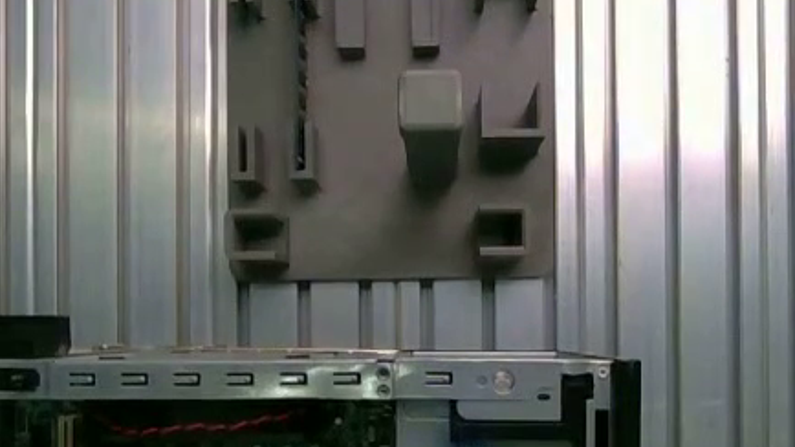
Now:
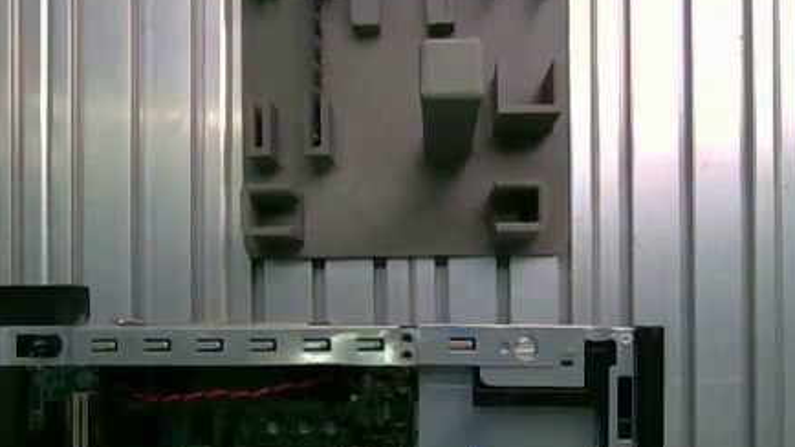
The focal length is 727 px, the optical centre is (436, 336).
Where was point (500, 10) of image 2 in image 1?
[485, 33]
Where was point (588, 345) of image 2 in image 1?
[565, 379]
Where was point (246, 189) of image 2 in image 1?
[230, 213]
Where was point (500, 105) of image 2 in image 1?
[484, 129]
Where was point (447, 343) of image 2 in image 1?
[424, 377]
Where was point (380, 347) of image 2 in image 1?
[356, 380]
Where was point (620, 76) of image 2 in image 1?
[605, 98]
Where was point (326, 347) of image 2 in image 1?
[303, 381]
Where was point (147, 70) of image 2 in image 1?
[133, 93]
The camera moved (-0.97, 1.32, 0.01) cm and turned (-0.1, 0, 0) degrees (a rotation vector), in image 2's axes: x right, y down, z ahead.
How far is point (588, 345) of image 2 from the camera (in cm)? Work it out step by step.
Same point in image 1: (565, 379)
Lens distortion: small
With the camera's turn undone = (565, 379) rotated by (0.1, 0, 0) degrees = (565, 378)
Parallax in y = 378 - 345 = 33 px
Pixels from centre = 378 - 336 = 42 px
Depth = (focal length * move down - pixels from centre * move ahead) / parallax = (727 * 1.32 - 42 * 0.01) / 33 = (959.64 - 0.42) / 33 = 959.22 / 33 = 29.1 cm
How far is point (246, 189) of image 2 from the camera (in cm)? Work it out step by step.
Same point in image 1: (230, 213)
Lens distortion: small
With the camera's turn undone = (230, 213) rotated by (0.1, 0, 0) degrees = (230, 212)
Parallax in y = 212 - 189 = 23 px
Pixels from centre = 212 - 336 = -124 px
Depth = (focal length * move down - pixels from centre * move ahead) / parallax = (727 * 1.32 - (-124) * 0.01) / 23 = (959.64 - (-1.24)) / 23 = 960.88 / 23 = 41.8 cm
